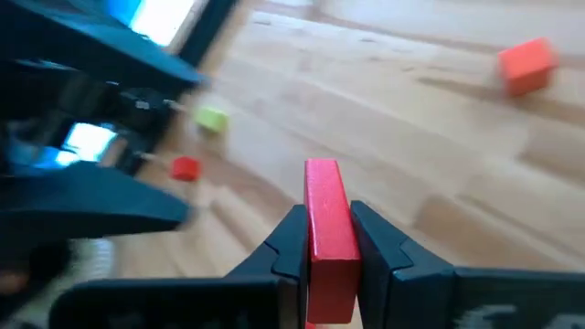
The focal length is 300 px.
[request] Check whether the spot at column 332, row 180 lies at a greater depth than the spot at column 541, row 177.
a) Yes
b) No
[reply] b
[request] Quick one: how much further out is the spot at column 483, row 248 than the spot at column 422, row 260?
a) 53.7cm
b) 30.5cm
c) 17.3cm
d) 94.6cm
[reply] c
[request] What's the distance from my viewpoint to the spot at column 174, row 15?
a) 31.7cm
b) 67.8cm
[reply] b
